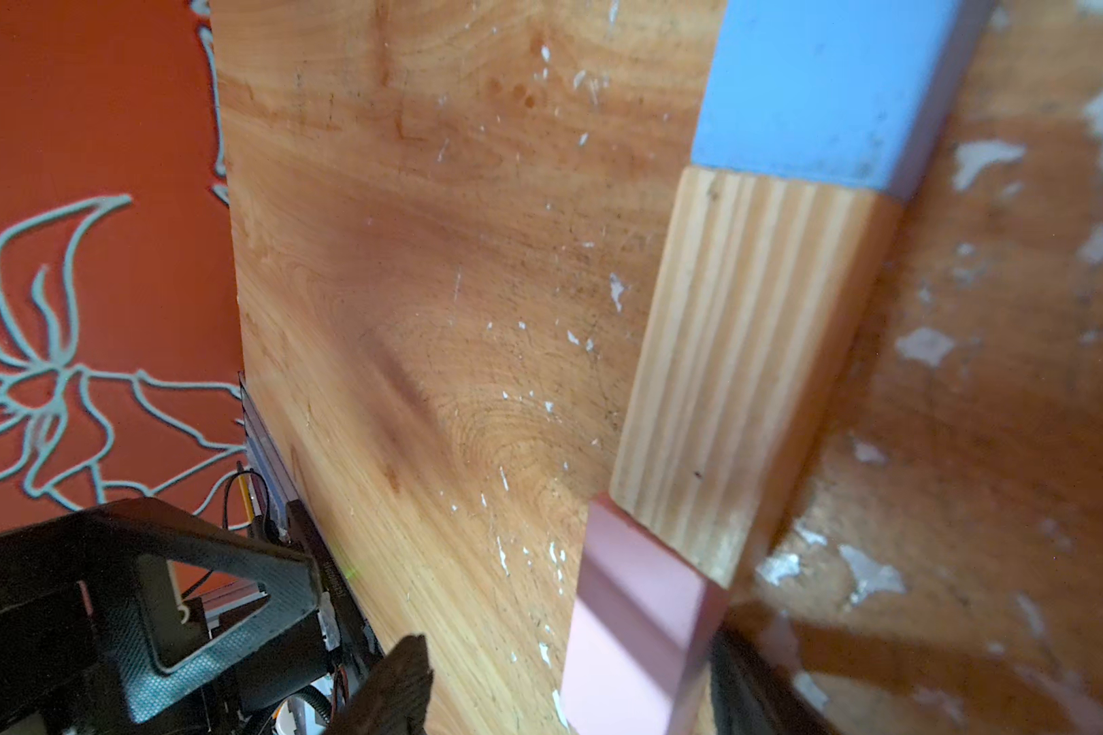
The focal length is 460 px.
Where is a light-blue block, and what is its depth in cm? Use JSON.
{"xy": [834, 80], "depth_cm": 5.7}
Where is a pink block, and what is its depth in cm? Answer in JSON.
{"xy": [648, 607], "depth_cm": 9.1}
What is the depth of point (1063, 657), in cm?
6.0
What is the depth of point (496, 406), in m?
0.148
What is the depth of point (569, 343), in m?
0.120
